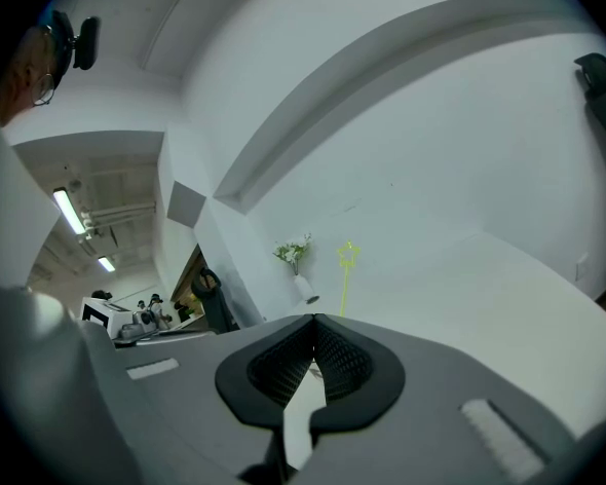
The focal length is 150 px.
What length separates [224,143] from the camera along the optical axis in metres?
0.66

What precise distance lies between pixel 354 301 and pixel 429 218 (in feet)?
1.24

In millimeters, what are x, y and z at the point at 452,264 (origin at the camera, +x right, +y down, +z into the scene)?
(416, 64, 324)

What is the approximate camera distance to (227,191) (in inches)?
33.39

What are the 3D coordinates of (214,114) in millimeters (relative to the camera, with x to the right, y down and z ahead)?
(-519, -723, 671)

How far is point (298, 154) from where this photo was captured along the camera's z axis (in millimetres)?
628

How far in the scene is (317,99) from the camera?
47.7cm

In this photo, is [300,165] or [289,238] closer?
[300,165]

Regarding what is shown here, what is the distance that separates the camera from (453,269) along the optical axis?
0.997ft

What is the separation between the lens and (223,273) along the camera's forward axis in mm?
890

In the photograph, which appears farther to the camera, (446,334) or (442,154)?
(442,154)

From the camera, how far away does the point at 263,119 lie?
49.6 cm

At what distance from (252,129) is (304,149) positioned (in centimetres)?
23.4

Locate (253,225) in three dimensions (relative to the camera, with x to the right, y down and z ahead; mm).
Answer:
(-298, -101, 907)

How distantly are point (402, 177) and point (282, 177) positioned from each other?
1.677 feet

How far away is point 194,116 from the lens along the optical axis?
802 mm

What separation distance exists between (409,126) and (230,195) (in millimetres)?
964

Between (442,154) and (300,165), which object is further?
(300,165)

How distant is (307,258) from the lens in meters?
0.74

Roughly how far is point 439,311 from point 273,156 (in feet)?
2.77

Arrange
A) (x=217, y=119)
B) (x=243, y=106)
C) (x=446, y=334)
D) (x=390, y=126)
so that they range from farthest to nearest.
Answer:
(x=217, y=119)
(x=243, y=106)
(x=390, y=126)
(x=446, y=334)

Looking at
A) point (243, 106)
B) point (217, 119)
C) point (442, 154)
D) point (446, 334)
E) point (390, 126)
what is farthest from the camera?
point (217, 119)

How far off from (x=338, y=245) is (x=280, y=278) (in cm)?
42.3
